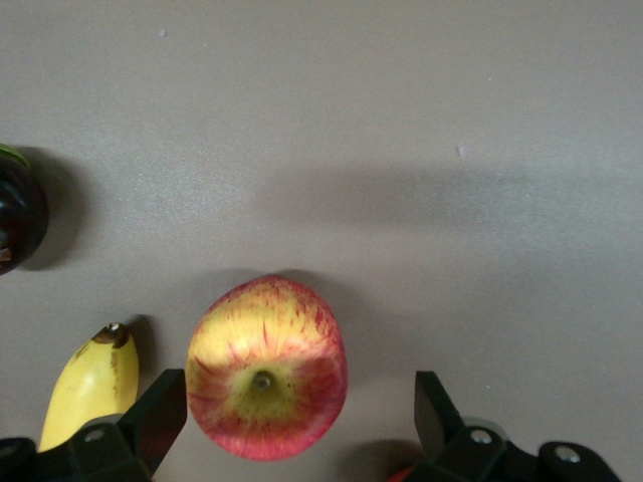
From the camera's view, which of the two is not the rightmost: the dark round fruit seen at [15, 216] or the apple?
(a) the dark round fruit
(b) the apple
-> (a) the dark round fruit
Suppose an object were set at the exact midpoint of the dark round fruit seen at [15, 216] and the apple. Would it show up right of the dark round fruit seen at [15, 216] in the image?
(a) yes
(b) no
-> (a) yes
